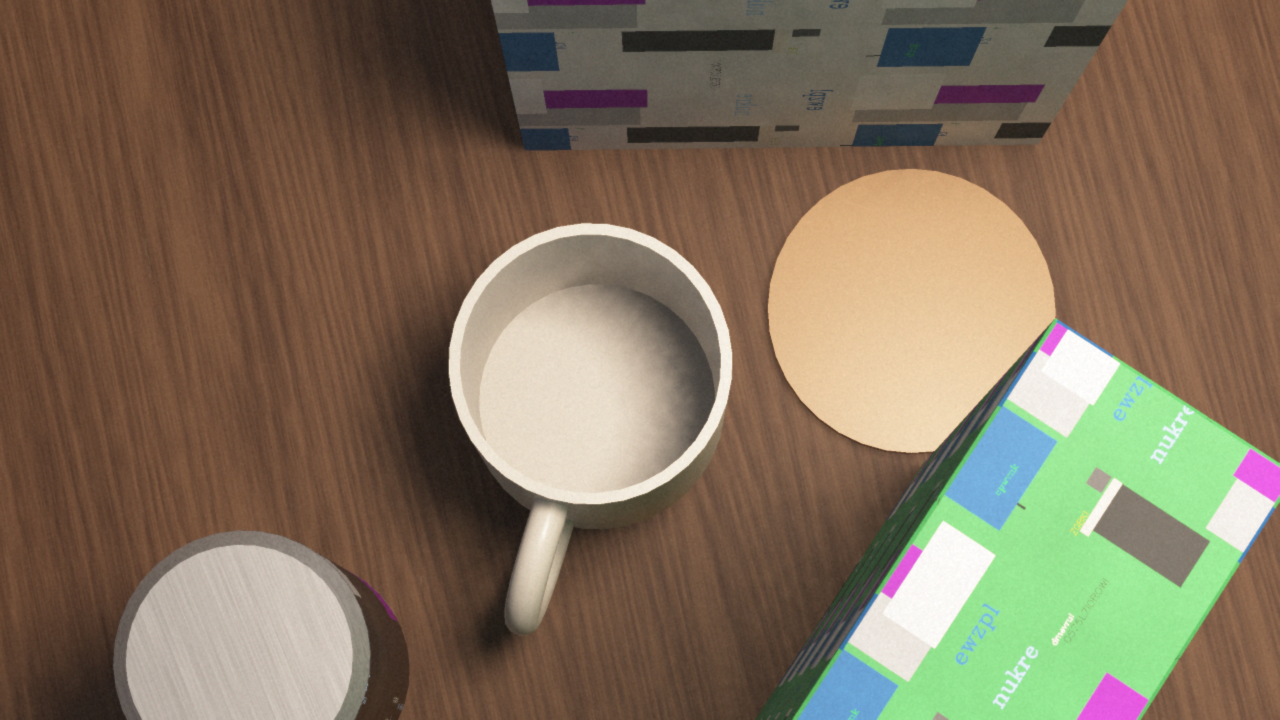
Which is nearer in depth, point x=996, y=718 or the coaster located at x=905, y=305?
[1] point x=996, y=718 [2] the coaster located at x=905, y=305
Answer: [1] point x=996, y=718
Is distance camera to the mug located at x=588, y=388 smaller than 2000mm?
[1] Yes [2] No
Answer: [1] Yes
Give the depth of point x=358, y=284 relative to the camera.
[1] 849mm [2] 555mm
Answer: [1] 849mm
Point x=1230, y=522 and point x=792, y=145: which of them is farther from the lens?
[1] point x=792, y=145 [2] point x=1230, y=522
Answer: [1] point x=792, y=145
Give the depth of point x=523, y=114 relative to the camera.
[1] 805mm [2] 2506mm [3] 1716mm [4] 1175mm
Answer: [1] 805mm
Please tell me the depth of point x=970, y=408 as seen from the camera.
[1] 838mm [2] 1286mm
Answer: [1] 838mm
